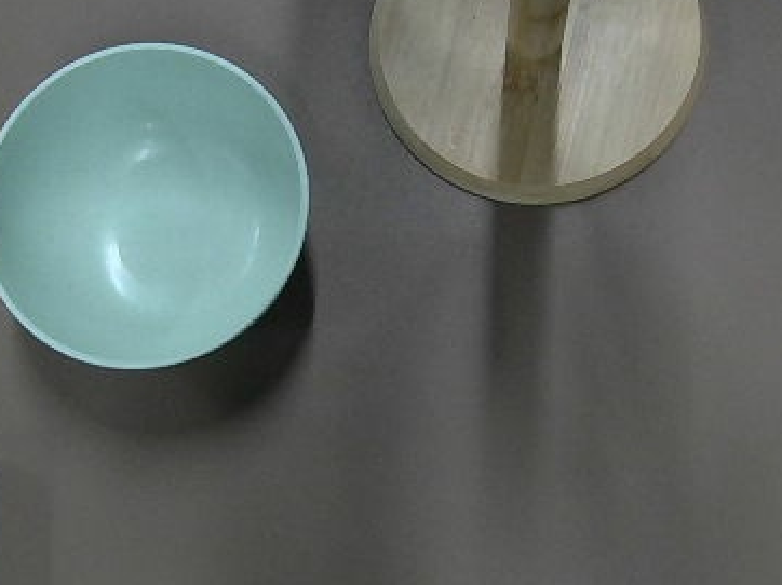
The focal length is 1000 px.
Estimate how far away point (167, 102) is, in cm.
43.2
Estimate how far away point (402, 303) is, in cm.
44.0
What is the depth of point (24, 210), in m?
0.418
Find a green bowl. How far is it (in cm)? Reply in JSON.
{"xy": [145, 188], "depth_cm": 44.9}
